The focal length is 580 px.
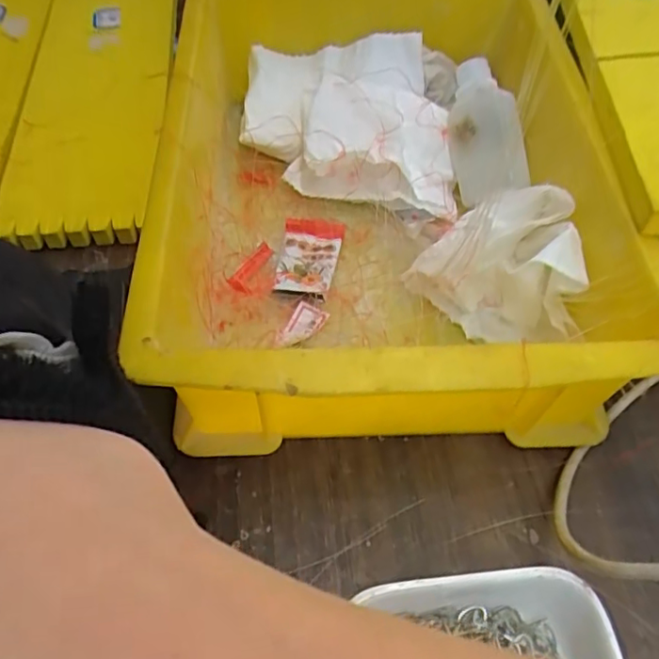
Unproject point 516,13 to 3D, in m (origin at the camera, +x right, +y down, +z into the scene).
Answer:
(0.096, -0.162, 0.295)

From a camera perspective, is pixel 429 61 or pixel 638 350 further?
pixel 429 61

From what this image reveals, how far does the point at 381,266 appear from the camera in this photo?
27.7 centimetres

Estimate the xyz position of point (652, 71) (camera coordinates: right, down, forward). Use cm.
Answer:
(13.2, -10.5, 23.5)

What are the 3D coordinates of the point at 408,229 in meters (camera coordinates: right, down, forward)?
(0.037, -0.048, 0.275)

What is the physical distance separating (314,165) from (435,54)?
10.5cm

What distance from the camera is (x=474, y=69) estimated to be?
28.6 centimetres

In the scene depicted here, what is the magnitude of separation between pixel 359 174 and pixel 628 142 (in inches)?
4.79

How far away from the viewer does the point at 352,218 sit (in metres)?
0.292

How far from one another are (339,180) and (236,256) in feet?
0.214

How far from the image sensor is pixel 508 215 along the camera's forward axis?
0.767ft

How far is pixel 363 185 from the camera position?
0.951 ft

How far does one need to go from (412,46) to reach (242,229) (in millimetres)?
142

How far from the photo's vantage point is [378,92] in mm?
300

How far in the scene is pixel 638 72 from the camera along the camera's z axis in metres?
0.237

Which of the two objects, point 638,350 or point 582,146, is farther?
point 582,146

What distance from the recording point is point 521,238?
0.778 ft

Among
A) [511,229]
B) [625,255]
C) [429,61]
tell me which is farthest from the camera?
[429,61]

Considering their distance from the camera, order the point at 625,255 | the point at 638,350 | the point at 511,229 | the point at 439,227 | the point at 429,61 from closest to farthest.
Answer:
1. the point at 638,350
2. the point at 625,255
3. the point at 511,229
4. the point at 439,227
5. the point at 429,61

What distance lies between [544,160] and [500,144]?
0.025 meters

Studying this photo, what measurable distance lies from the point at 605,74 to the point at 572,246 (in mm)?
78

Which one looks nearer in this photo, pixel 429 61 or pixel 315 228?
pixel 315 228

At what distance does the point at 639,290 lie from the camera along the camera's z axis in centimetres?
19.6
